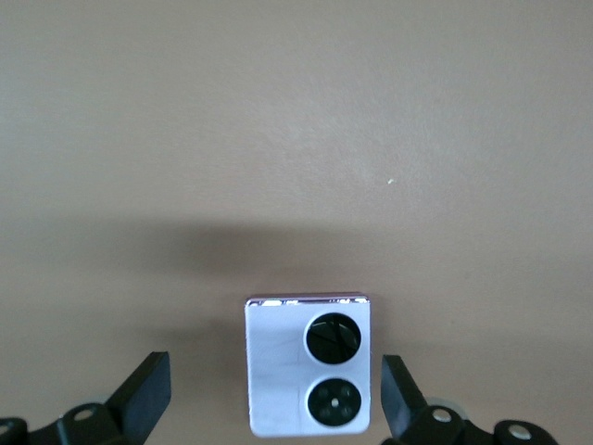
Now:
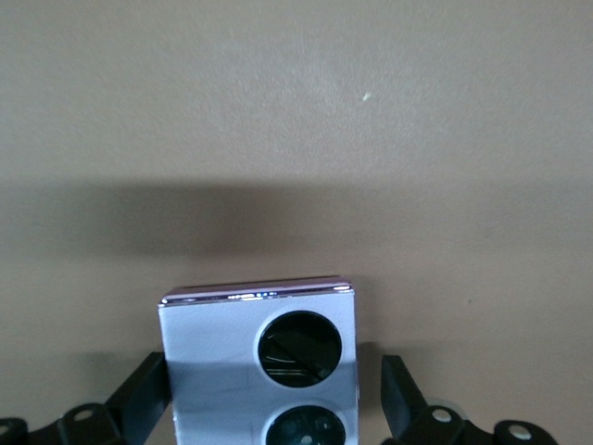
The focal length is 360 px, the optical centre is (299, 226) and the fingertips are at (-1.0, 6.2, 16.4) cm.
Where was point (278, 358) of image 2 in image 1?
[319, 343]
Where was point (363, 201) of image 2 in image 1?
[383, 247]
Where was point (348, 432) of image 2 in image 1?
[363, 400]
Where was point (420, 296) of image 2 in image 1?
[417, 313]
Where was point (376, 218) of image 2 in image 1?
[390, 258]
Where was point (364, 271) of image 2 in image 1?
[379, 292]
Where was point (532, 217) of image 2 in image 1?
[499, 268]
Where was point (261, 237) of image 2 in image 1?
[310, 264]
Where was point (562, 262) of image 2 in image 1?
[521, 302]
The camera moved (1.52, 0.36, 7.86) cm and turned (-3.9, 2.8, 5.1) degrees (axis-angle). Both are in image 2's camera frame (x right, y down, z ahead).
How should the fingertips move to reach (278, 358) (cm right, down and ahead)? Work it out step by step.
Same point in image 1: (319, 343)
Lens distortion: small
Corrected for the turn = (319, 343) rotated by (3.9, -2.8, -5.1) degrees = (310, 315)
Disparity in y = 315 - 358 = -43 px
Pixels from centre = 315 - 226 = 89 px
Depth = (focal length * move down - pixels from centre * move ahead) / disparity = (360 * 0.36 - 89 * 7.86) / (-43) = (129.6 - 699.54) / (-43) = -569.94 / (-43) = 13.3 cm
Right of the camera = (x - centre x) * depth / focal length = (278 - 299) * 13.3 / 360 = -0.8 cm
Down from the camera = (y - centre y) * depth / focal length = (358 - 226) * 13.3 / 360 = 4.9 cm
Offset = (right, down, depth) - fingertips = (-0.8, 4.9, 13.3) - (-1.0, 6.2, 16.4) = (0.2, -1.3, -3.1) cm
If I closed now, would that point be between the fingertips? maybe
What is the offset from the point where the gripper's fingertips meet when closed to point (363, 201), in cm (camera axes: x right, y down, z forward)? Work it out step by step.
Same point in image 1: (383, 247)
Lens distortion: small
Corrected for the turn = (383, 247) rotated by (3.9, -2.8, -5.1) degrees = (365, 216)
Disparity in y = 216 - 201 = 15 px
Pixels from centre = 216 - 226 = -10 px
Depth = (focal length * move down - pixels from centre * move ahead) / disparity = (360 * 0.36 - (-10) * 7.86) / 15 = (129.6 - (-78.6)) / 15 = 208.2 / 15 = 13.9 cm
Right of the camera = (x - centre x) * depth / focal length = (363 - 299) * 13.9 / 360 = 2.5 cm
Down from the camera = (y - centre y) * depth / focal length = (201 - 226) * 13.9 / 360 = -1.0 cm
Offset = (right, down, depth) - fingertips = (2.5, -1.0, 13.9) - (-1.0, 6.2, 16.4) = (3.5, -7.2, -2.5) cm
If I closed now, would that point be between the fingertips? no
